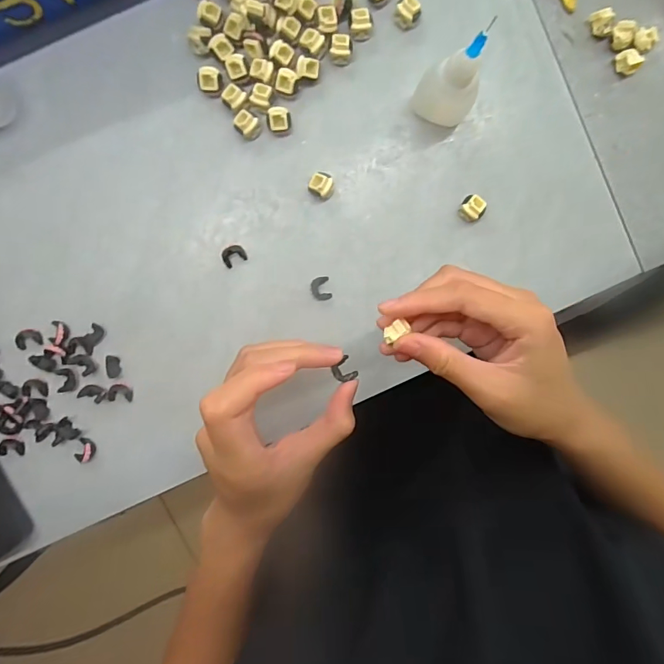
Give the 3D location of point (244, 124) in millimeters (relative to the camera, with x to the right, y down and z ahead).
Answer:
(-56, -136, 275)

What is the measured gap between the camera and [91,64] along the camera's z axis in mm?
286

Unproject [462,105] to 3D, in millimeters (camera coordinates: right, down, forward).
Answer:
(79, -137, 248)

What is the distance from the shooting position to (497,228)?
293 millimetres

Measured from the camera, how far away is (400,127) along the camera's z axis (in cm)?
28.6

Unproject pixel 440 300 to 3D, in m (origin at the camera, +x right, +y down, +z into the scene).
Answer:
(0.058, -0.017, 0.225)

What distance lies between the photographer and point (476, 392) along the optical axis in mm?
228

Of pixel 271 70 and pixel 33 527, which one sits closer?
pixel 271 70

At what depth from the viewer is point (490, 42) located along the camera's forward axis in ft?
0.910

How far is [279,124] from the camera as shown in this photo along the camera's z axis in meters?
0.277

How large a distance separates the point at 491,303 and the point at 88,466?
290 millimetres

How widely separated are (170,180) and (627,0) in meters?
0.332

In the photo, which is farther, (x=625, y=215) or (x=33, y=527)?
(x=33, y=527)

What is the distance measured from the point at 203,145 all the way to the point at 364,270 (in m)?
0.138

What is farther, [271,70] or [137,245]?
[137,245]

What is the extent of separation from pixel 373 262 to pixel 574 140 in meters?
0.164

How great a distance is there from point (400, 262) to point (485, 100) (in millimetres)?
126

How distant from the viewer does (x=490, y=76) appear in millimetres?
279

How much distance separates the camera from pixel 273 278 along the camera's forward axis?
30.1 centimetres

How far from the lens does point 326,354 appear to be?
23.7 centimetres

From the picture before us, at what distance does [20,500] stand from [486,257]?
367mm
